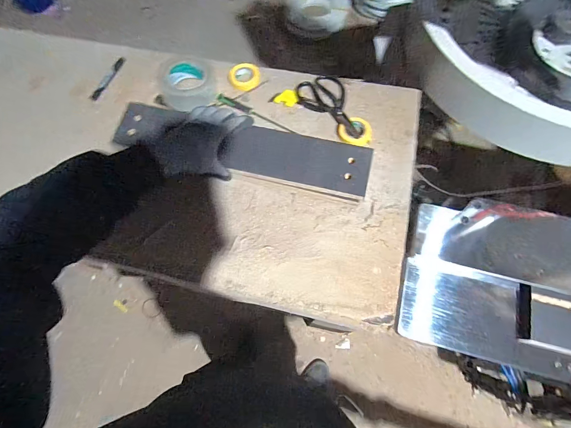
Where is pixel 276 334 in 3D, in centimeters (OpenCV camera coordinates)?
(-3.9, 53.7, 141.1)

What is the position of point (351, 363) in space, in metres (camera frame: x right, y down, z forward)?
(0.280, 0.635, 1.355)

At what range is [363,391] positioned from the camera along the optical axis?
1322 millimetres

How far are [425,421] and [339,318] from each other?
3.649ft

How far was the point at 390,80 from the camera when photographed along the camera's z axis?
2.751ft

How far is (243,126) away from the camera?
52.5cm

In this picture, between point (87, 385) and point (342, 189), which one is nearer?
point (342, 189)

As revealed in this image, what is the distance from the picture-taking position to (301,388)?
1.328m

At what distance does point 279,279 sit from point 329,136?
305 millimetres

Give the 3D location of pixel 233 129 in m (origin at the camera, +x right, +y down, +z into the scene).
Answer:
(-0.084, -0.139, 0.516)

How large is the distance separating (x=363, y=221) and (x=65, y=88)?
2.568 ft

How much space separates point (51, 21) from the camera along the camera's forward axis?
1.825 metres

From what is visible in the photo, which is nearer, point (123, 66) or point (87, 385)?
point (123, 66)

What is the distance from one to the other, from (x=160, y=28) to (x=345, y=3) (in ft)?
3.623

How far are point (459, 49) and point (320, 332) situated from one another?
45.90 inches

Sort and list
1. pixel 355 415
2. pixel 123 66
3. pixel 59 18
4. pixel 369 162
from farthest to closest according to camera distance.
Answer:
pixel 59 18
pixel 355 415
pixel 123 66
pixel 369 162

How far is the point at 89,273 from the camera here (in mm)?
1389

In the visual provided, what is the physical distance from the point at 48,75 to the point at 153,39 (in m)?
1.267

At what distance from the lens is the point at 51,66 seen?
0.749 m

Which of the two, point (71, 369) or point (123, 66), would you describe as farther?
point (71, 369)

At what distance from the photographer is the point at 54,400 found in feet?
4.088

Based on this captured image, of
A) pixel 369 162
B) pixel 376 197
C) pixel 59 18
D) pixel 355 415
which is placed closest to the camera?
pixel 369 162

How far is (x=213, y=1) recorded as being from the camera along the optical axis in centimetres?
223.7
